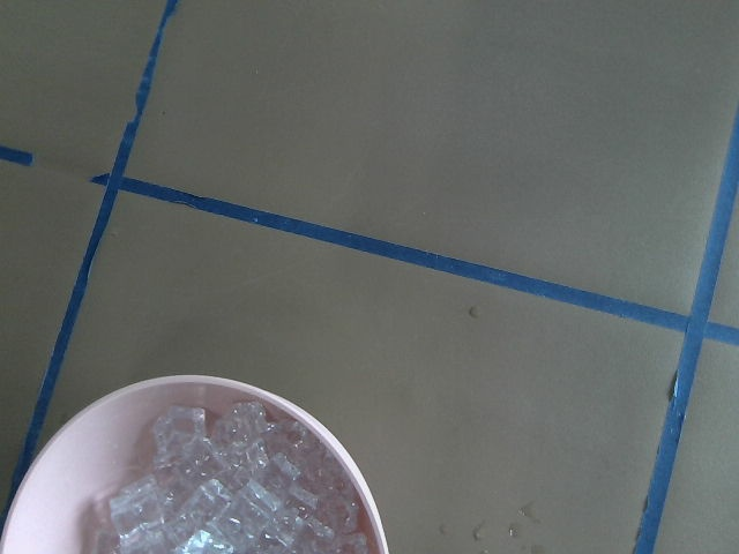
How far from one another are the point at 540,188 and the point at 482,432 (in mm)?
161

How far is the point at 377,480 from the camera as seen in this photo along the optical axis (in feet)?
1.120

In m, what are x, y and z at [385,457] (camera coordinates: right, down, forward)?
(0.009, 0.117, 0.342)

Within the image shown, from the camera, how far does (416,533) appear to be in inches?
13.16

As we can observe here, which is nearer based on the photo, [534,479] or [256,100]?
[534,479]

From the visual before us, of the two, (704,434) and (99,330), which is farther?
(99,330)

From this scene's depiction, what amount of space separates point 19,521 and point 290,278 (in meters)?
0.200

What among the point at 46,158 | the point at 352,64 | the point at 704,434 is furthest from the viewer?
the point at 46,158

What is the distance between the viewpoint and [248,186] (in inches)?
14.80

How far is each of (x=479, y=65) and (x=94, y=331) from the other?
32.8 cm

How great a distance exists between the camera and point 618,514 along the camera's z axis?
0.320 m

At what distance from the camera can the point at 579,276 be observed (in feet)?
1.108

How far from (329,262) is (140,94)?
0.194 metres

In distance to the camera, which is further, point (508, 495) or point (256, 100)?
point (256, 100)

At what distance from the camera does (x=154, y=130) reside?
391 millimetres

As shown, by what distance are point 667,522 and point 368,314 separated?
0.218 m

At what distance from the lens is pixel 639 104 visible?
34.4 centimetres

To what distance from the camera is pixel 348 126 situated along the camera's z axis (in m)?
0.370

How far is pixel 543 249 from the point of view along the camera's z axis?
0.343 m

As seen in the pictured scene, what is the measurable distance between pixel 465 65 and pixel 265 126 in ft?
0.477

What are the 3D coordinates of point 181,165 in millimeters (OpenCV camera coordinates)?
(-136, -79, 385)

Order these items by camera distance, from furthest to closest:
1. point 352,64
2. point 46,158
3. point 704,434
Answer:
1. point 46,158
2. point 352,64
3. point 704,434

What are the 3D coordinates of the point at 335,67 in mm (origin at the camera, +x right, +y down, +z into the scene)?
(-25, -147, 376)
